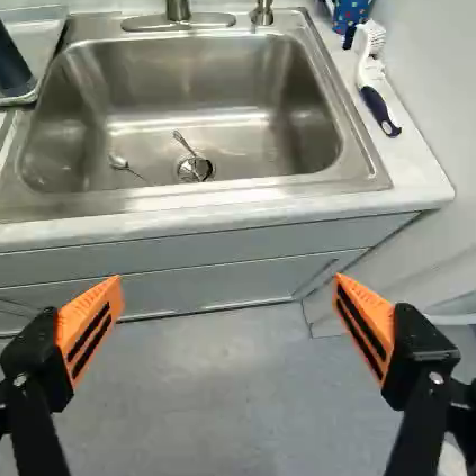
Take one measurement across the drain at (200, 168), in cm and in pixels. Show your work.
Physical size ≈ 9.5 cm
Endpoints: (177, 168), (214, 168)
Size in the image = 214 − 177 = 37 px
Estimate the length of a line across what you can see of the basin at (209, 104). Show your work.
Physical size ≈ 61.3 cm
Endpoints: (5, 121), (346, 93)
Size in the image = √((346 − 5)² + (121 − 93)²) = 342 px
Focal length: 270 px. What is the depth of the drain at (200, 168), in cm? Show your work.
Depth = focal length × physical size / size in the image = 270 × 9.5 / 37 = 69.3 cm
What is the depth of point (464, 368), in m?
1.101
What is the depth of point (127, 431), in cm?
91.7
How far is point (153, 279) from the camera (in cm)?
59.3
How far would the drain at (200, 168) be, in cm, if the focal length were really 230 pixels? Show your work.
Depth = focal length × physical size / size in the image = 230 × 9.5 / 37 = 59.1 cm
